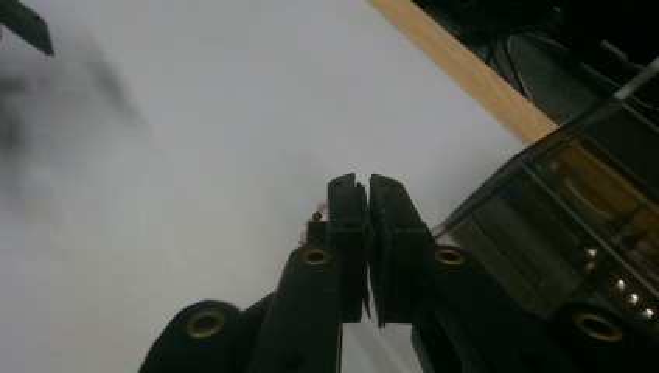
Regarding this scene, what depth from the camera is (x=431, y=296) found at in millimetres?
66

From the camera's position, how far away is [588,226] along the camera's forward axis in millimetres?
191

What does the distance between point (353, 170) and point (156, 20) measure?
0.278 meters

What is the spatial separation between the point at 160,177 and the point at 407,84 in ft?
0.902

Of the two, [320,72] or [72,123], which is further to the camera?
[320,72]

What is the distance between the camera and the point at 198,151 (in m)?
0.297

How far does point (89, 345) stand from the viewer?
0.693 feet

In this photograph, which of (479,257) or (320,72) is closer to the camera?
(479,257)

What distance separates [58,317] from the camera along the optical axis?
0.710 feet

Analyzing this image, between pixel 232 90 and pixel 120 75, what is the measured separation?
0.349 ft

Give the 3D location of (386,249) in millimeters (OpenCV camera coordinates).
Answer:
(13, 15, 78)

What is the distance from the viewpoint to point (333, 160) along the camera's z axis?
1.032 feet

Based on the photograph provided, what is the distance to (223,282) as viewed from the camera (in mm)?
244

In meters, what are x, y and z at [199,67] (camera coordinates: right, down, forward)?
(-0.133, -0.122, 0.347)

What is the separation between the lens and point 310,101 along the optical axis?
0.349 metres

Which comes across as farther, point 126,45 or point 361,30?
point 361,30

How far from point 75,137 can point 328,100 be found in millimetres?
230
